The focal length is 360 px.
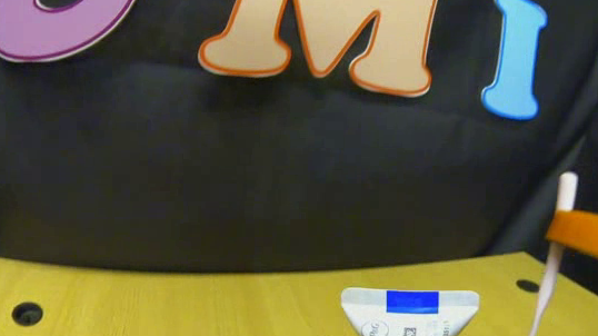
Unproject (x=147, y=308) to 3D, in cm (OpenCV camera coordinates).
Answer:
(-22.0, 19.7, 41.7)

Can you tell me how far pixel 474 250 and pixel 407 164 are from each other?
30.4 cm

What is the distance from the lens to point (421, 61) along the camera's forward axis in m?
0.51

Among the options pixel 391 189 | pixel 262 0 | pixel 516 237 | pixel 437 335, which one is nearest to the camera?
pixel 437 335

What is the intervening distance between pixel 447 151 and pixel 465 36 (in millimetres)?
234

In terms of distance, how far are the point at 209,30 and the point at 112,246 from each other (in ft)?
1.19

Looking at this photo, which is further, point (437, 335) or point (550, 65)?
point (550, 65)

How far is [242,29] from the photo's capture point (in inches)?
17.01

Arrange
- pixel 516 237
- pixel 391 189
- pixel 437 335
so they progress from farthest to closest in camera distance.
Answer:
pixel 516 237, pixel 391 189, pixel 437 335

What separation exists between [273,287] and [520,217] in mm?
571

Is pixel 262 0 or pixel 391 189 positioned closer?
pixel 262 0

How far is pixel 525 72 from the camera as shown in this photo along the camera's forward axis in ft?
1.87

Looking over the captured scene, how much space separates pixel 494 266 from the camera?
64.9 centimetres

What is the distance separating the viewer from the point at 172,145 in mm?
461

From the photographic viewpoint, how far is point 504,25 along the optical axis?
525 mm

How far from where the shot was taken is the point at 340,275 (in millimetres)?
580

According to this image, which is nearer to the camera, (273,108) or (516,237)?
(273,108)

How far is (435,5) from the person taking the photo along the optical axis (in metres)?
0.48

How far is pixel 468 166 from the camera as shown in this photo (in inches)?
23.30

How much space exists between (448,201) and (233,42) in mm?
475

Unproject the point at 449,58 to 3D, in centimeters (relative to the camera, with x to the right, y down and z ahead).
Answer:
(23.3, -21.2, 52.3)

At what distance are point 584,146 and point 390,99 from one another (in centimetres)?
61.5

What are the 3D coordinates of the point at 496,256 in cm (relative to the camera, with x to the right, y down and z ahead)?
(44.7, 23.2, 70.2)
